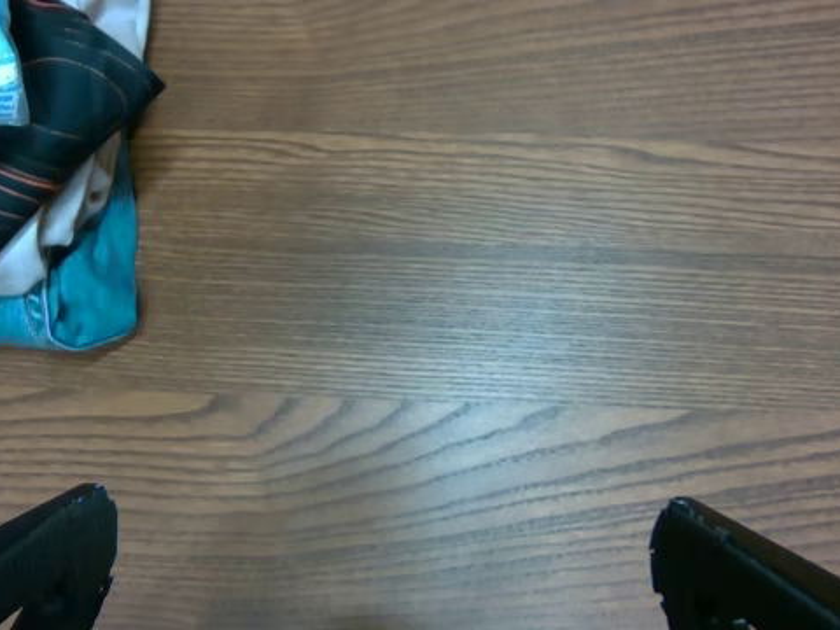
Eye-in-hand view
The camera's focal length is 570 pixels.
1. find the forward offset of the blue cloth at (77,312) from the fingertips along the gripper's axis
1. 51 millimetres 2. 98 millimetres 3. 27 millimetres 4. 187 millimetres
4.
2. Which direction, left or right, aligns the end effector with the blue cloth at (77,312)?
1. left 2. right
1.
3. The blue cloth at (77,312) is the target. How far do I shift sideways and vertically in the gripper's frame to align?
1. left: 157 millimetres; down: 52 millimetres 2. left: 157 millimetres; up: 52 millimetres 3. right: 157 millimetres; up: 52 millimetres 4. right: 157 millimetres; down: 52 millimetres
1.
